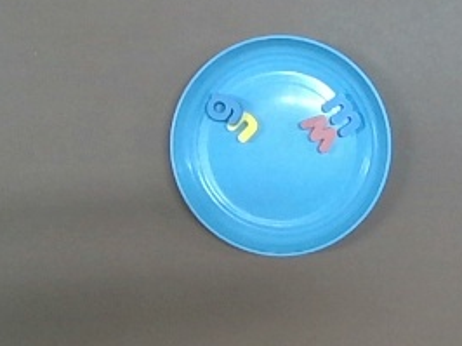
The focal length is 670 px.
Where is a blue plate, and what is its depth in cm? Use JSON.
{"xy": [282, 131], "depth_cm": 61.7}
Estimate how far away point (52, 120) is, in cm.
61.4
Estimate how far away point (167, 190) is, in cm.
62.5
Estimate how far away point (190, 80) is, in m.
0.61
